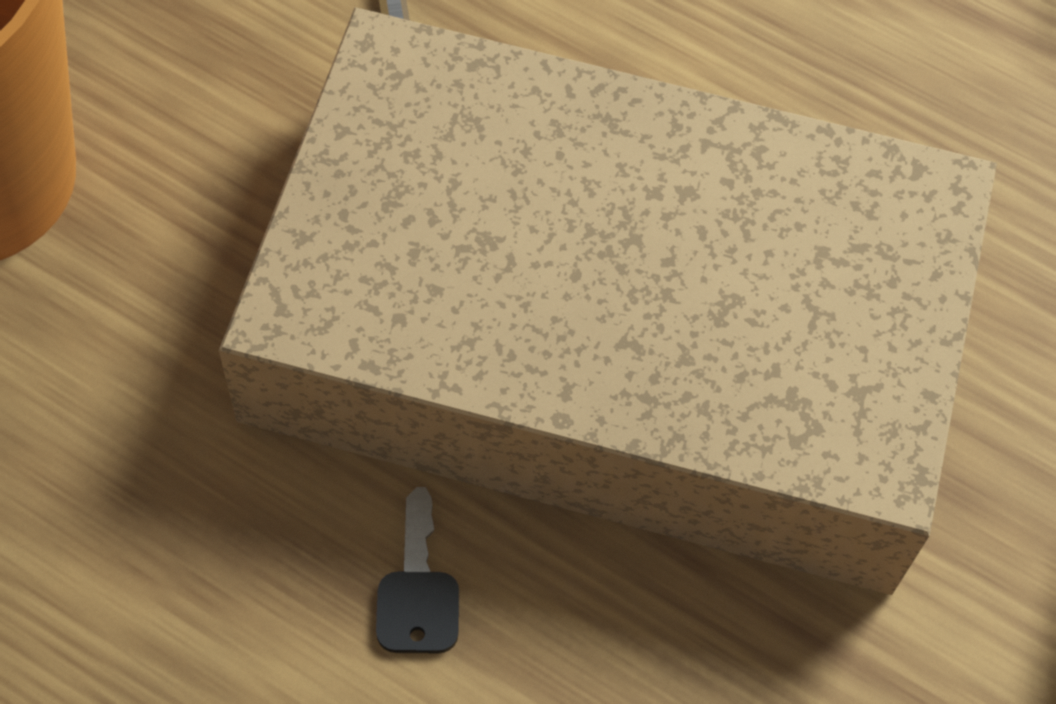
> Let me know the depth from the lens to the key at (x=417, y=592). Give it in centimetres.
Roughly 46.9 centimeters.
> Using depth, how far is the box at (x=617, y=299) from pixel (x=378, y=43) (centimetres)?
Roughly 10.1 centimeters.
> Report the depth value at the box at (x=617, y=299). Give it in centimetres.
Roughly 46.4 centimeters.
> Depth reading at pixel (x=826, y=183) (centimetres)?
Roughly 48.2 centimeters.
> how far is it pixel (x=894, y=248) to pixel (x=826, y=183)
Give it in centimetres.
Roughly 2.6 centimeters.
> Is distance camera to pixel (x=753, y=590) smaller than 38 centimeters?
No.
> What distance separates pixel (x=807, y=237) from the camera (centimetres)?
Roughly 47.4 centimeters.
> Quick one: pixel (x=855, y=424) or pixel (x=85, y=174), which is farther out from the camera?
Pixel (x=85, y=174).
